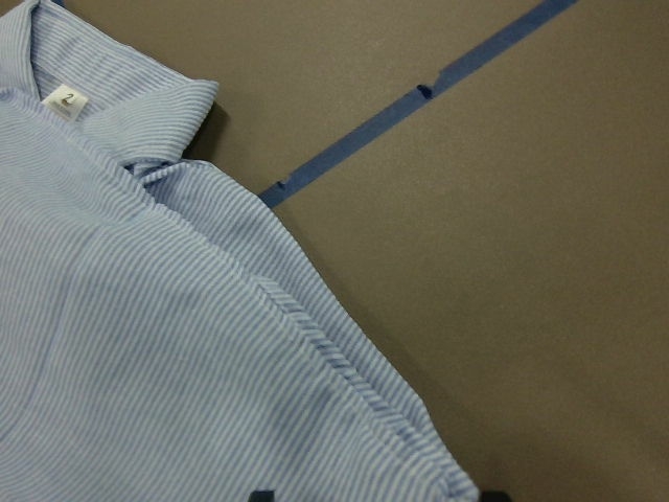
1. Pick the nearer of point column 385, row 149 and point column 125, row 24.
Point column 385, row 149
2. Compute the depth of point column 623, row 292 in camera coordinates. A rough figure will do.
About 16cm
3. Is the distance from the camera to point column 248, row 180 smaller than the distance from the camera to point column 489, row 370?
No
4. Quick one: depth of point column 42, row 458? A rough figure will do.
About 18cm
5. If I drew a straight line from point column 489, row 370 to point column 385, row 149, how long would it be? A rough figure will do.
About 10cm
